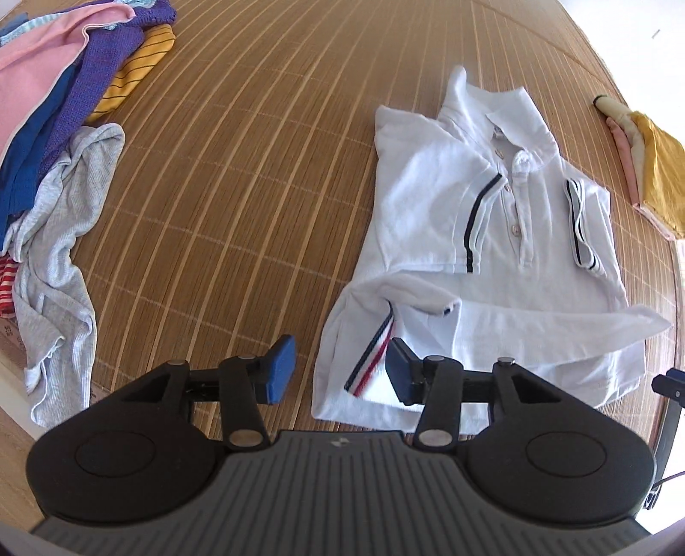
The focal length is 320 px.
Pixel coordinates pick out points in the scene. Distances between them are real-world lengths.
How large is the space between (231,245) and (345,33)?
0.998 ft

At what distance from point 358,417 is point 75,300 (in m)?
0.238

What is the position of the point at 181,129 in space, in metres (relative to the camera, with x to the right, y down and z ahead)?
(-0.146, -0.135, 0.242)

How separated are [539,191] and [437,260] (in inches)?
5.87

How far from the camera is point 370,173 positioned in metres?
0.256

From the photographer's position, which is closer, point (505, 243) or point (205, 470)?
point (205, 470)

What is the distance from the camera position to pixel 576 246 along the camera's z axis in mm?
268

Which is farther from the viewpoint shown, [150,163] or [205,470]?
[150,163]

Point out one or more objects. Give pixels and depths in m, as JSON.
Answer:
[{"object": "white polo shirt", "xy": [505, 240], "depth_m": 0.274}]

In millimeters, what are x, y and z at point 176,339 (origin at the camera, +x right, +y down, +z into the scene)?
(-118, 44, 203)

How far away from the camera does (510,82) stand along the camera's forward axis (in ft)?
1.110

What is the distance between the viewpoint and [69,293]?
0.619ft

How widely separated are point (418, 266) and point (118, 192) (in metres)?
0.262

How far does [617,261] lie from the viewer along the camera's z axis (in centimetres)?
28.4

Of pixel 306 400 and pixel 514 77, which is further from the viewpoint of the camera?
pixel 514 77

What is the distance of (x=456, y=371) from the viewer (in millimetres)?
92

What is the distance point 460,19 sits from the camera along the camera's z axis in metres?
0.382

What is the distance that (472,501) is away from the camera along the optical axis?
0.042m
